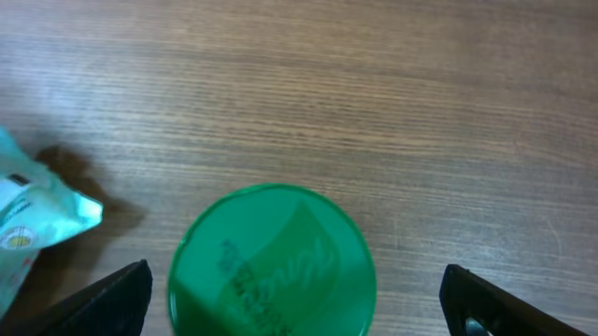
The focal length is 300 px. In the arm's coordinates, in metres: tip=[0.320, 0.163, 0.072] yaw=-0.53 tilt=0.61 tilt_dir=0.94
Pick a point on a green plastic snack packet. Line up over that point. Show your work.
Green plastic snack packet: pixel (47, 213)
Going straight down, the gripper lands at: (295, 278)
Error right in the image ~ -0.113 m
Error up in the image ~ 0.021 m
Image right, in the arm's axes = (cos(yaw), sin(yaw)) = (cos(-0.53), sin(-0.53)) = (0.863, -0.506)
Image up, in the arm's axes = (-sin(yaw), cos(yaw)) = (0.506, 0.863)
Move = error right * image right + error up * image up = -0.113 * (0.863, -0.506) + 0.021 * (0.506, 0.863) = (-0.087, 0.075) m
Target = tip + move = (0.320, 0.163) + (-0.087, 0.075) = (0.233, 0.238) m
Length of the move = sqrt((-0.087)**2 + 0.075**2) = 0.115 m
Lined up before moving (within 0.02 m)? 0.115 >= 0.02, so no
